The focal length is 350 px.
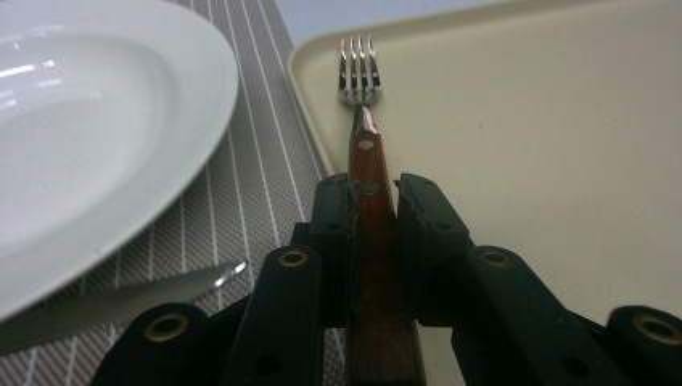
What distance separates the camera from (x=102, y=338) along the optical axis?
0.399 feet

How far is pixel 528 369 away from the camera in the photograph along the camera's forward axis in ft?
0.15

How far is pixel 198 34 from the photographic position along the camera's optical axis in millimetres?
183

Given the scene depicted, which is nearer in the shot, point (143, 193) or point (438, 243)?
point (438, 243)

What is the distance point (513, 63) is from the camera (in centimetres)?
21.7

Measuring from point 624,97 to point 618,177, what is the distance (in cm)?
6.8

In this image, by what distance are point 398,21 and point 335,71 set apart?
5.8 cm

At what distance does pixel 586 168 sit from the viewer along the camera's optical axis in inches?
6.56

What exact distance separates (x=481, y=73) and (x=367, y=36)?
0.241 feet

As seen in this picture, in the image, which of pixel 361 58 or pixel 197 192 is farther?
pixel 361 58

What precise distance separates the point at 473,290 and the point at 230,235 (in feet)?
0.36

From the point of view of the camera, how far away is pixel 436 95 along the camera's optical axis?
0.653 feet

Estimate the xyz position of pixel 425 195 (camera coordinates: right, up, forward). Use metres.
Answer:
(0.022, -0.001, 0.090)

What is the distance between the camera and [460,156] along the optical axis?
0.17 meters

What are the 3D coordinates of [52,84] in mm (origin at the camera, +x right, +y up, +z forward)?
(-162, 61, 195)

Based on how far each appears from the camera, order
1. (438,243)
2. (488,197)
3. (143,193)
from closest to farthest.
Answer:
(438,243) < (143,193) < (488,197)

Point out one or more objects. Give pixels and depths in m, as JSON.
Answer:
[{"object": "knife", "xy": [111, 298], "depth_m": 0.130}]

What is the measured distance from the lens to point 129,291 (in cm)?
13.1
